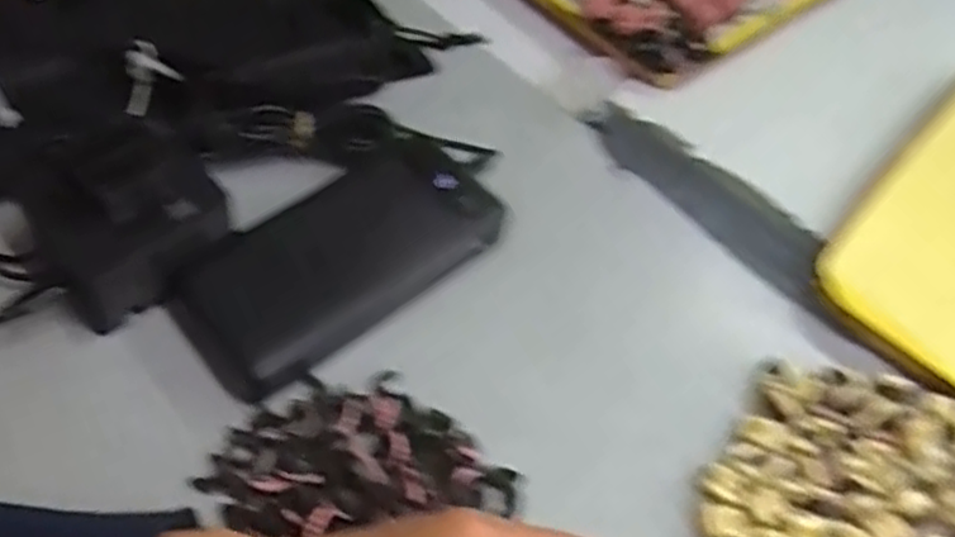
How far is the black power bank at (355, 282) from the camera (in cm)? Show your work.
Opposite edges: (205, 363), (475, 176)
Actual size ≈ 15.7 cm
Apparent size = √((475 - 205)² + (363 - 176)²) = 328 px
Focal length ≈ 850 px
Depth = focal length · actual size / apparent size = 850 · 15.7 / 328 = 40.7 cm
